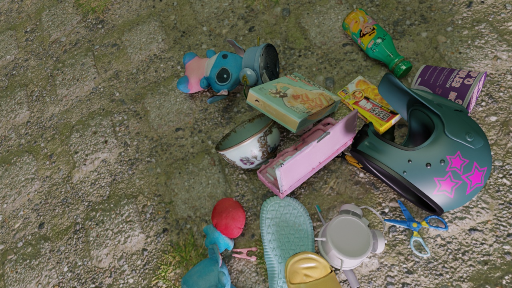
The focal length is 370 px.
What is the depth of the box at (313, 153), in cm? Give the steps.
Endpoints: (264, 184), (357, 114)
Real size ≈ 25.5 cm
Apparent size = sqrt((357 - 264)^2 + (184 - 114)^2) = 116 px
Distance from the camera = focal length * real size / apparent size = 370 * 25.5 / 116 = 81.3 cm
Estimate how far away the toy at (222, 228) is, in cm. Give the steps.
Endpoints: (230, 197), (207, 247)
Real size ≈ 12.7 cm
Apparent size = sqrt((230 - 207)^2 + (247 - 197)^2) = 55 px
Distance from the camera = focal length * real size / apparent size = 370 * 12.7 / 55 = 85.4 cm
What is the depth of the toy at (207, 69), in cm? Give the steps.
Endpoints: (176, 82), (239, 82)
Real size ≈ 16.8 cm
Apparent size = 239 - 176 = 63 px
Distance from the camera = focal length * real size / apparent size = 370 * 16.8 / 63 = 98.7 cm
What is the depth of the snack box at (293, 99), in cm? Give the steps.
Endpoints: (246, 102), (340, 99)
Real size ≈ 22.0 cm
Apparent size = sqrt((340 - 246)^2 + (102 - 99)^2) = 94 px
Distance from the camera = focal length * real size / apparent size = 370 * 22.0 / 94 = 86.6 cm
